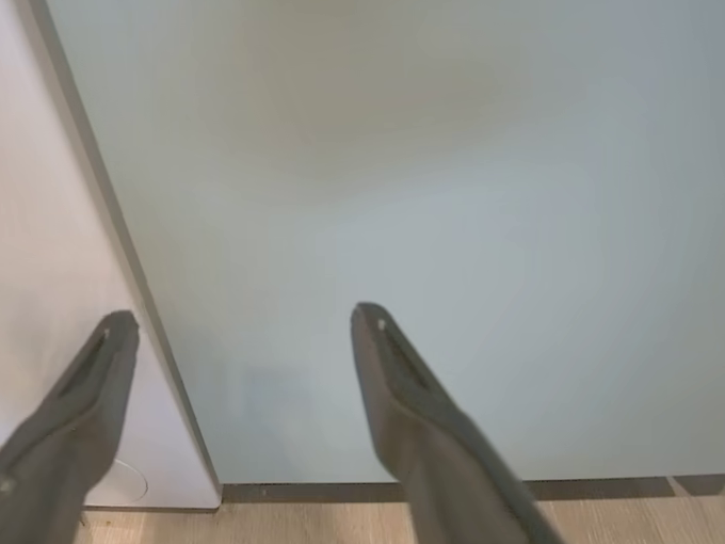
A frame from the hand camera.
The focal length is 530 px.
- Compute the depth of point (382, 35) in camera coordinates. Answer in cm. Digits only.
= 20.0
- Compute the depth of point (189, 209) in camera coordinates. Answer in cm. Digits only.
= 24.2
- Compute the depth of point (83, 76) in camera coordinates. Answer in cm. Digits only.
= 19.2
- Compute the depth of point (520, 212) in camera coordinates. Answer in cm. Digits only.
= 26.6
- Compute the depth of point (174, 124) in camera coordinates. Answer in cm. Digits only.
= 21.2
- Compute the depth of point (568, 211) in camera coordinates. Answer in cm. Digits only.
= 26.9
